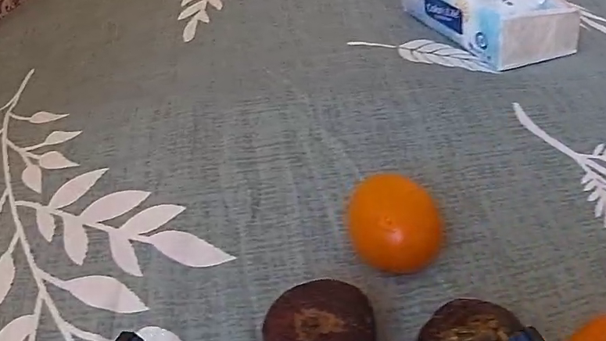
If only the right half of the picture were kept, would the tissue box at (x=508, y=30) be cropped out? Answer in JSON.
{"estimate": "no"}
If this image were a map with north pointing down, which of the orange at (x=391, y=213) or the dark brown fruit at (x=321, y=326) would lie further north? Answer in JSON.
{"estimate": "the dark brown fruit"}
